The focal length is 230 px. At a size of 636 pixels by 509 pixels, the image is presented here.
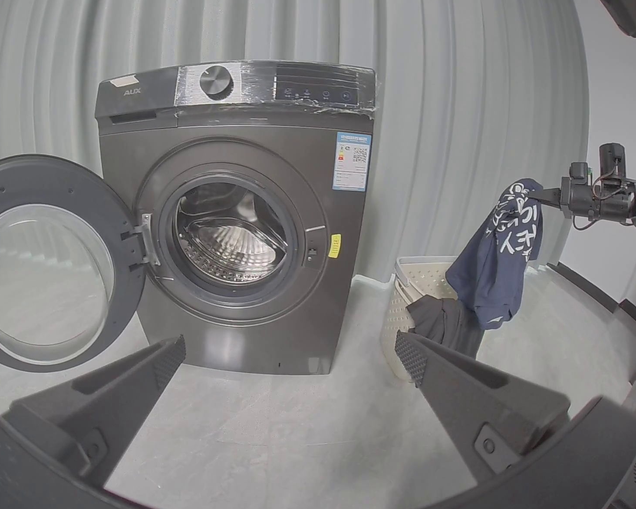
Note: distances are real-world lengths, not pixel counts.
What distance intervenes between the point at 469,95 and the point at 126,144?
1405mm

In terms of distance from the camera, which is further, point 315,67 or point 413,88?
point 413,88

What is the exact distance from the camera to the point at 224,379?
0.649 meters

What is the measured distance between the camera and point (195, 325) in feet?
1.835

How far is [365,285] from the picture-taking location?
4.062 ft

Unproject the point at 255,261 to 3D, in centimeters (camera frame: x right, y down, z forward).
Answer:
(-21.7, 2.6, 77.3)

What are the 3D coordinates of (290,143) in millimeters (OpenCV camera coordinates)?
(-47, -203, 380)

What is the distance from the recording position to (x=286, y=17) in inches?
23.71

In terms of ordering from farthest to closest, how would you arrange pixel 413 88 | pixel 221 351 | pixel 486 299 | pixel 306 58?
pixel 413 88
pixel 306 58
pixel 221 351
pixel 486 299

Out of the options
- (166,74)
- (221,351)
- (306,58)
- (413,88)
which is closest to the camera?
(166,74)

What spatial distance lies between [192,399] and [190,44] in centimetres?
131.5

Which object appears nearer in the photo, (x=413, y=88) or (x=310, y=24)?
(x=310, y=24)

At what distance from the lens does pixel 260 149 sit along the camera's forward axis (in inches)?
15.07

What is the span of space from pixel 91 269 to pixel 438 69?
141.0 centimetres

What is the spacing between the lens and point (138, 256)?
40.5 centimetres

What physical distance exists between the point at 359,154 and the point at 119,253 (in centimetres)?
53.6

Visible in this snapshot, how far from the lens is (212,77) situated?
0.292 metres

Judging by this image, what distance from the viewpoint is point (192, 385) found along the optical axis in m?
0.599

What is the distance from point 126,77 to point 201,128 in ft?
0.711

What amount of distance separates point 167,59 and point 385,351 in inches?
57.40

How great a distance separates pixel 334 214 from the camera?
456mm

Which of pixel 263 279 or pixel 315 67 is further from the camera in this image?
pixel 263 279

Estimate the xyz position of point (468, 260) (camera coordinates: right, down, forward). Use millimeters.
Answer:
(410, 26, 566)
